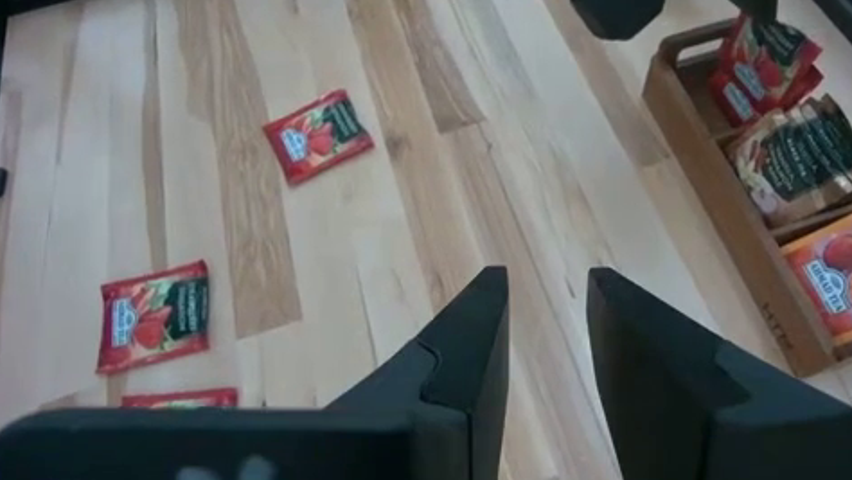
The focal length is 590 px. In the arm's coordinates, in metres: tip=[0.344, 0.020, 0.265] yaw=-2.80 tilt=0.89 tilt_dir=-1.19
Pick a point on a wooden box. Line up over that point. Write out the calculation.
Wooden box: at (676, 94)
Spot straight below the gripper: (532, 452)
Gap right in the picture: about 0.112 m
Gap up in the picture: about 0.233 m
Picture right, in the arm's axes = (cos(yaw), sin(yaw)) = (cos(-2.80), sin(-2.80)) = (-0.942, -0.335)
Picture up, in the arm's axes = (-sin(yaw), cos(yaw)) = (0.335, -0.942)
Move = gap right * picture right + gap up * picture up = 0.112 * (-0.942, -0.335) + 0.233 * (0.335, -0.942) = (-0.027, -0.257) m
Target = tip + move = (0.344, 0.020) + (-0.027, -0.257) = (0.317, -0.237) m
Length of the move = sqrt((-0.027)^2 + (-0.257)^2) = 0.258 m
Lined up before the move (within 0.02 m)? 0.258 >= 0.02, so no
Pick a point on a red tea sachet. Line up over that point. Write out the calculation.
Red tea sachet: at (153, 302)
Spot straight below the gripper: (532, 452)
Gap right in the picture: about -0.262 m
Gap up in the picture: about 0.096 m
Picture right, in the arm's axes = (cos(yaw), sin(yaw)) = (cos(-2.80), sin(-2.80)) = (-0.942, -0.335)
Picture up, in the arm's axes = (-sin(yaw), cos(yaw)) = (0.335, -0.942)
Move = gap right * picture right + gap up * picture up = -0.262 * (-0.942, -0.335) + 0.096 * (0.335, -0.942) = (0.279, -0.003) m
Target = tip + move = (0.344, 0.020) + (0.279, -0.003) = (0.623, 0.017) m
Length of the move = sqrt(0.279^2 + (-0.003)^2) = 0.279 m
Lined up before the move (within 0.02 m)? 0.279 >= 0.02, so no
